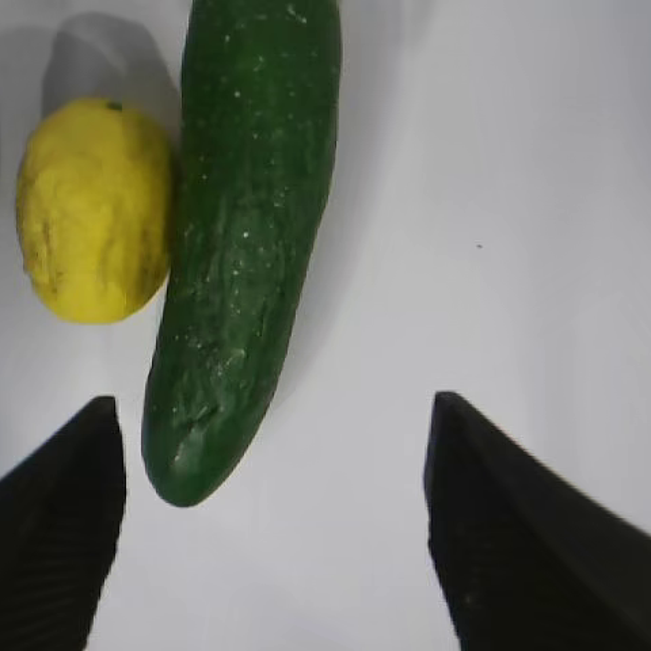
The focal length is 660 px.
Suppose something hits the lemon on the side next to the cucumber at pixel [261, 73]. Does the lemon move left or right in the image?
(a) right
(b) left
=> b
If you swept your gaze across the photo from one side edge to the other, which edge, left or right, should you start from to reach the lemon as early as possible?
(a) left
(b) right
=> a
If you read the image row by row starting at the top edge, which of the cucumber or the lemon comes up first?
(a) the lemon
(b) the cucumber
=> b
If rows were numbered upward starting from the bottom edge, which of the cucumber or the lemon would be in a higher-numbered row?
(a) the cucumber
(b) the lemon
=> a
